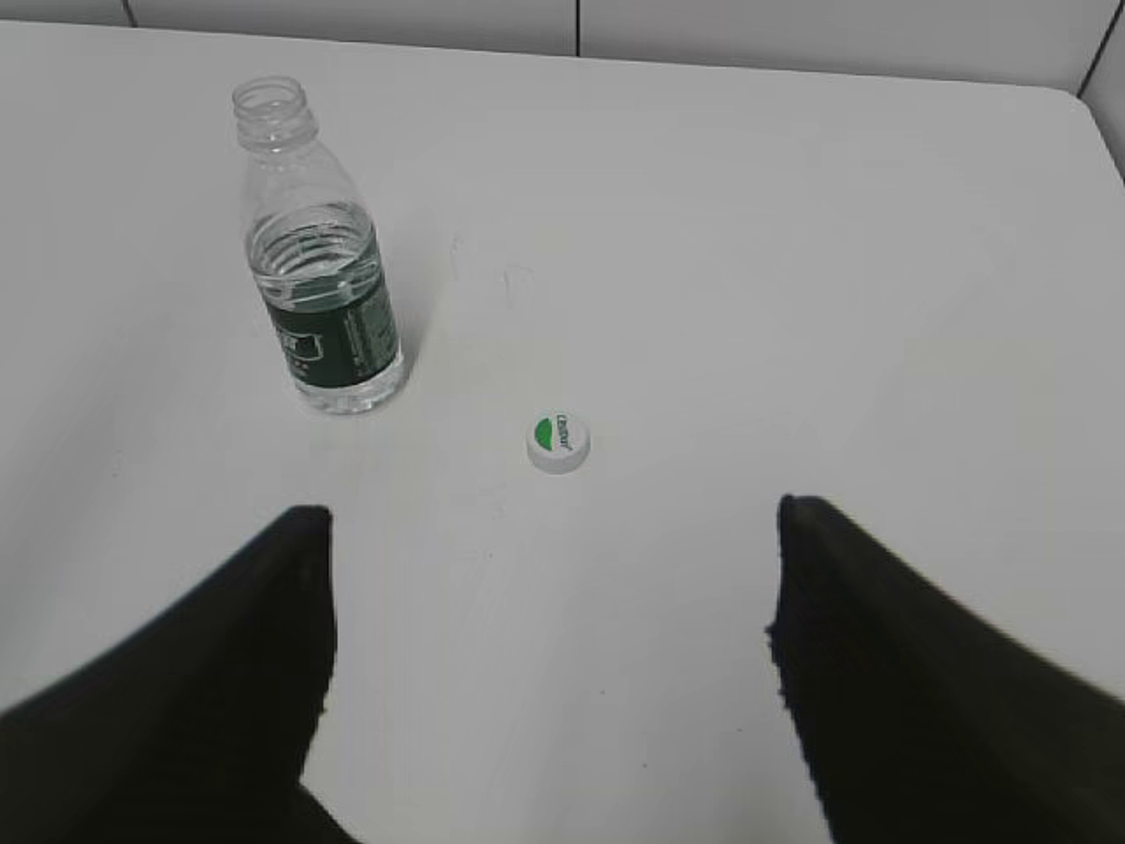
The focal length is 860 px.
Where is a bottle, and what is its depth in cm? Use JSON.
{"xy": [310, 241], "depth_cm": 37.4}
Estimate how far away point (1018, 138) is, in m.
0.61
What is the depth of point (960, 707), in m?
0.07
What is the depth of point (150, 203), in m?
0.57
